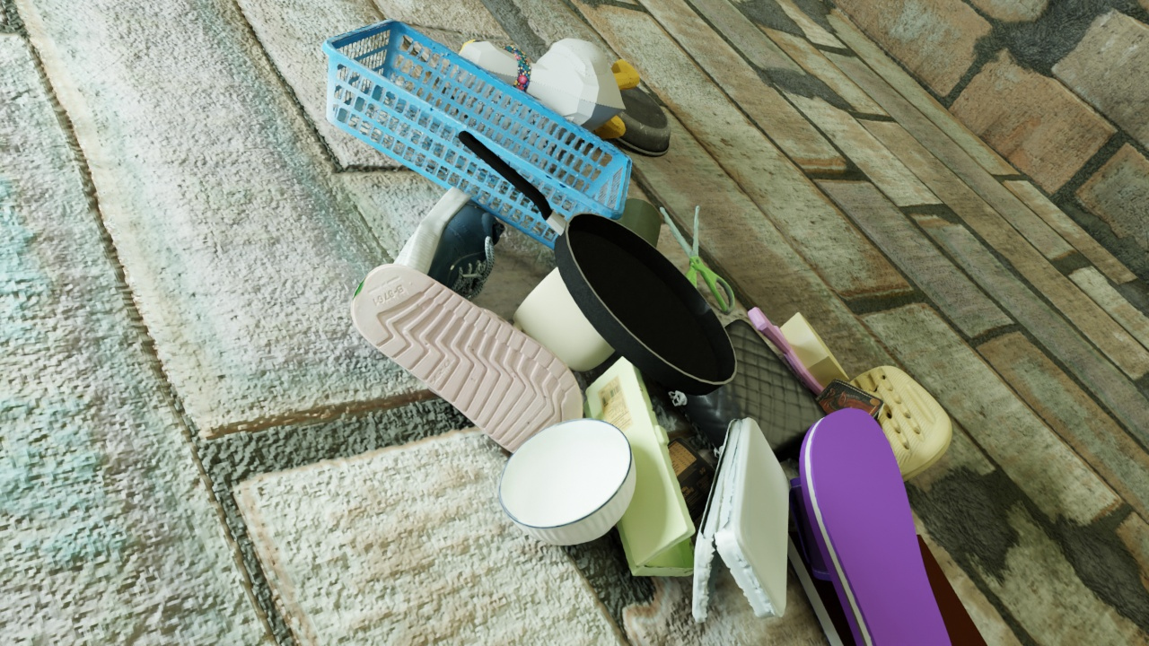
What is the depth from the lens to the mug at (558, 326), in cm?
85.1
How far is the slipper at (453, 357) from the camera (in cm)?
74.2
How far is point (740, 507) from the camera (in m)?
0.69
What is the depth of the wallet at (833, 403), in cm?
95.4
